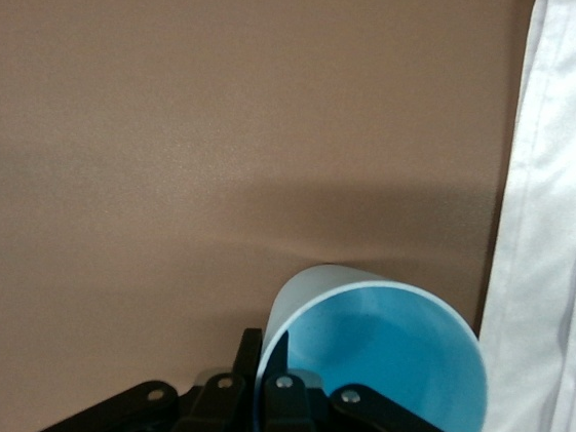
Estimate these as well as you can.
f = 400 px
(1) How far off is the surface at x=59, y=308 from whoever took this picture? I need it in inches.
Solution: 8.2in
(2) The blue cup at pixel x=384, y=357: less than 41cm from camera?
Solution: yes
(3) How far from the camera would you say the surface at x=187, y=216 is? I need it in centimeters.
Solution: 20.4cm
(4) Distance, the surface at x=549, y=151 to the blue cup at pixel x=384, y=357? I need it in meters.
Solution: 0.132m
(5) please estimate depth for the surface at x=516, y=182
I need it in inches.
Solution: 7.8in
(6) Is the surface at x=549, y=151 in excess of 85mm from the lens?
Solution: yes
